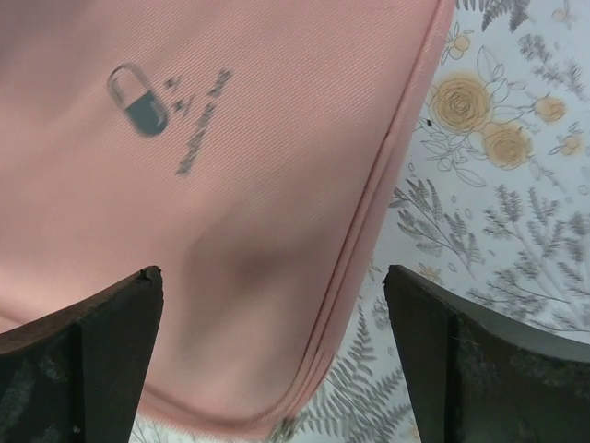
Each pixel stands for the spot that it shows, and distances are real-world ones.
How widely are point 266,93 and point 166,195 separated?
6.2cm

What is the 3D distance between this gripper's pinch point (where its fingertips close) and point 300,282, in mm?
19

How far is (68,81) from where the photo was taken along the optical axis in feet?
0.59

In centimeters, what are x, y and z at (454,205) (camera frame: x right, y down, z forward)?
(10.4, -1.1, 26.7)

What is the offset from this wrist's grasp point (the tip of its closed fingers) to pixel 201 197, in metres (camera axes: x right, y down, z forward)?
(-0.032, -0.030, 0.020)

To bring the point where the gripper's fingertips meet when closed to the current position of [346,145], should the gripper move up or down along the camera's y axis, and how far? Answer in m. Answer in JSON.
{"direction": "up", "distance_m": 0.052}

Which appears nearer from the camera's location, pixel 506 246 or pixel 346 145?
pixel 346 145

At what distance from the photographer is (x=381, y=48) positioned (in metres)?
0.17

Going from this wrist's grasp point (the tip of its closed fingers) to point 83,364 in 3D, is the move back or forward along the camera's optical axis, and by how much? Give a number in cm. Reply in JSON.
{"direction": "back", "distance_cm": 6.3}

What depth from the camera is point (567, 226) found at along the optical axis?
0.26 metres

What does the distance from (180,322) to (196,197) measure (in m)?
0.05

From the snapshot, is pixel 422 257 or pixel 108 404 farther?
pixel 422 257

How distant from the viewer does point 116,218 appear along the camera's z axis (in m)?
0.17

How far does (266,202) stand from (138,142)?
0.213 ft

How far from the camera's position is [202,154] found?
17.2 cm

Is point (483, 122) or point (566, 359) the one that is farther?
point (483, 122)

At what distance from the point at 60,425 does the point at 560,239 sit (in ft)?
0.94

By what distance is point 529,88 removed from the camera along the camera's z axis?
10.78 inches

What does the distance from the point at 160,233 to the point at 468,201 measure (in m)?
0.20

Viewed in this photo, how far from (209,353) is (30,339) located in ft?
0.31

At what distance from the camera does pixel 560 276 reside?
260 millimetres

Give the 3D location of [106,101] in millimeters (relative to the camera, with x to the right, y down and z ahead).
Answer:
(-86, -55, 178)

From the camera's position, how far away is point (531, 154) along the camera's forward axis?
0.27 meters

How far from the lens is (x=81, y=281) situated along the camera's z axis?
0.17 meters

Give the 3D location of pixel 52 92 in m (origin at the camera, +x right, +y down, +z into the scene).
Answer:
(-0.115, -0.061, 0.182)

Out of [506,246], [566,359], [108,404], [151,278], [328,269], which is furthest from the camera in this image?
[506,246]

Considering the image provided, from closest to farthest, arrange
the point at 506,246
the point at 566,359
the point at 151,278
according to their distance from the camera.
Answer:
1. the point at 566,359
2. the point at 151,278
3. the point at 506,246
